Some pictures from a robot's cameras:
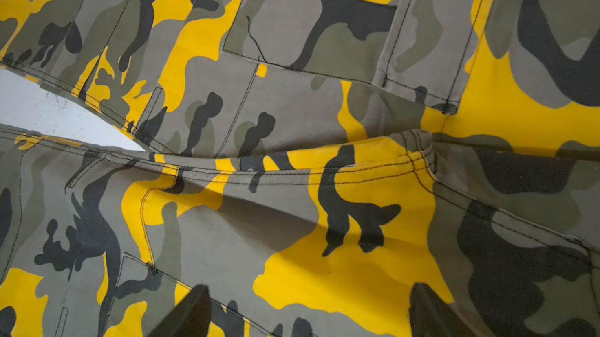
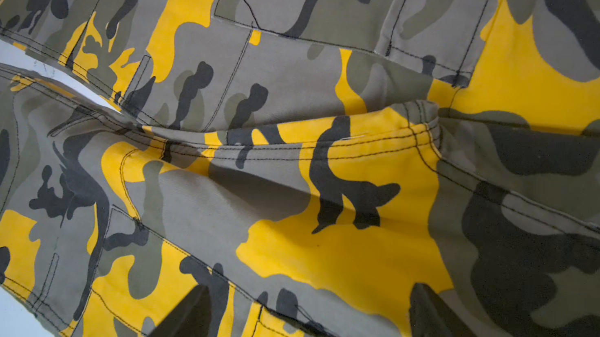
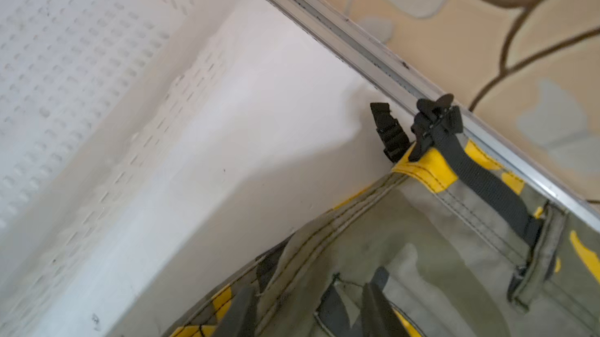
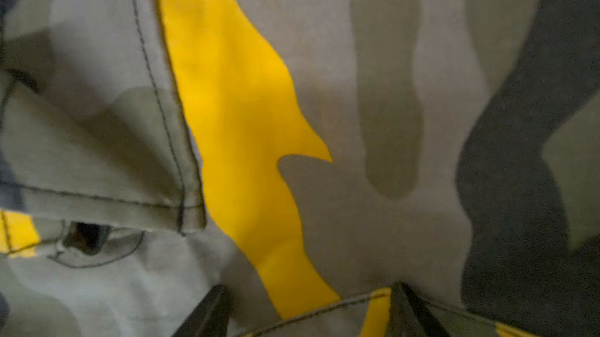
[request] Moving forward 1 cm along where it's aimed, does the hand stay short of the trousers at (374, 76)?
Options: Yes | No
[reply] Yes
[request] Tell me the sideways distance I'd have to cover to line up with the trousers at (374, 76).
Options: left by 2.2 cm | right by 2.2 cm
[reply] right by 2.2 cm
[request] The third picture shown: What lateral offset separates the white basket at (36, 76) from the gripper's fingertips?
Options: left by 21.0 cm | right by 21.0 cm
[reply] left by 21.0 cm
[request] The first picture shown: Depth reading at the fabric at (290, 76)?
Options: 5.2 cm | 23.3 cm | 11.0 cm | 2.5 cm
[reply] 23.3 cm
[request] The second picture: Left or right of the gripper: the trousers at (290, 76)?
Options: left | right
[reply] left
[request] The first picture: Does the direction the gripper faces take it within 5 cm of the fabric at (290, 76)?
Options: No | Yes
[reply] Yes
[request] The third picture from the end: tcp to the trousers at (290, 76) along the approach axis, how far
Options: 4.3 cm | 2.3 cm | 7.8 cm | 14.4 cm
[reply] 14.4 cm
